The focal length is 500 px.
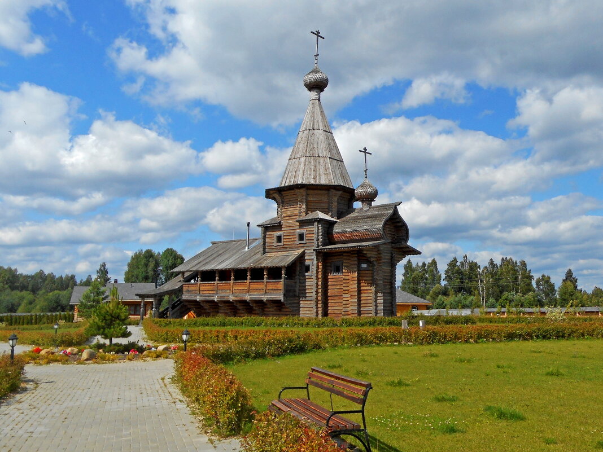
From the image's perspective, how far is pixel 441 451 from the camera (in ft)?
20.7

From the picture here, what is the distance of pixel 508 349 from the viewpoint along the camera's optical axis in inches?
707

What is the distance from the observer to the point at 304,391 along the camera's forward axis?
1033cm

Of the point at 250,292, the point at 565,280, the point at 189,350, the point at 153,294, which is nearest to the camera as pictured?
the point at 189,350

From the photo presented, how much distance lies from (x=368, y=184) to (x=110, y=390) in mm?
23146

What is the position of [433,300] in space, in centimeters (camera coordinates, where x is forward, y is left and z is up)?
(6919, -1826, -1032)

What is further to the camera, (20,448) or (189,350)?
(189,350)

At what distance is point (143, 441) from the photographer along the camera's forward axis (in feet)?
22.4

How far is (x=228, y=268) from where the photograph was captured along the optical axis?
110ft

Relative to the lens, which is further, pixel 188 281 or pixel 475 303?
pixel 475 303

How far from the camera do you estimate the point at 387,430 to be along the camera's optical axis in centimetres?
720

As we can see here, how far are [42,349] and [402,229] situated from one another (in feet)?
66.3

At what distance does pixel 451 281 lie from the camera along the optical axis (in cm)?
7550

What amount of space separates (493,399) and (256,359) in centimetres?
810

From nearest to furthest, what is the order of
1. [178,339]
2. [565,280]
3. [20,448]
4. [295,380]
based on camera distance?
[20,448] → [295,380] → [178,339] → [565,280]

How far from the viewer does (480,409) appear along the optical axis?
8320 mm

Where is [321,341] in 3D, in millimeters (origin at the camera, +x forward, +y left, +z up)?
(17969, -721, -4164)

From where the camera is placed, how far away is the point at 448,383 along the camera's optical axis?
427 inches

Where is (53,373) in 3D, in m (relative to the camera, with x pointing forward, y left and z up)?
(13.49, 6.69, -3.98)

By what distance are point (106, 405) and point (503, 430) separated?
6808 mm

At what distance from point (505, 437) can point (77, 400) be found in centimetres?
773

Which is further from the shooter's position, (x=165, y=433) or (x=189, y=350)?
(x=189, y=350)

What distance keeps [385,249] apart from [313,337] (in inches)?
483
